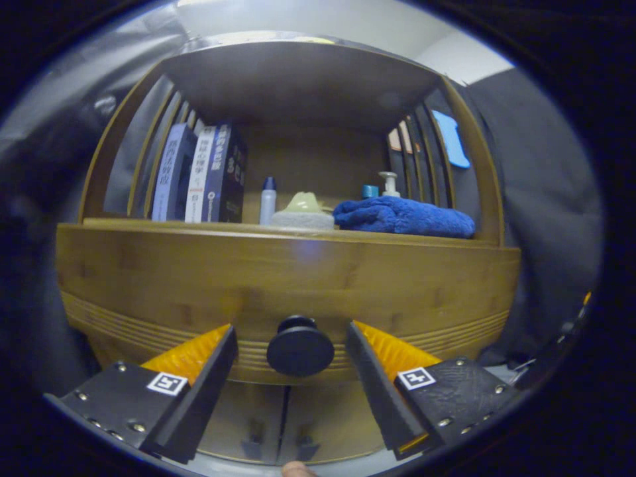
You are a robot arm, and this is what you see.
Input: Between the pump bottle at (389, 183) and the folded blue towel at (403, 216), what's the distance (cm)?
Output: About 30.1 cm apart.
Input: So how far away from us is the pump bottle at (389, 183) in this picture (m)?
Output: Somewhere near 0.488 m.
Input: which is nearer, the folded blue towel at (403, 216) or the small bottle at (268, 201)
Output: The folded blue towel is nearer the lens.
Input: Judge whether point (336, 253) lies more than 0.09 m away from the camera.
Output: Yes.
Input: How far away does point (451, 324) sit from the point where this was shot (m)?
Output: That's 0.188 m.
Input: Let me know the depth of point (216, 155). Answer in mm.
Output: That's 362 mm.
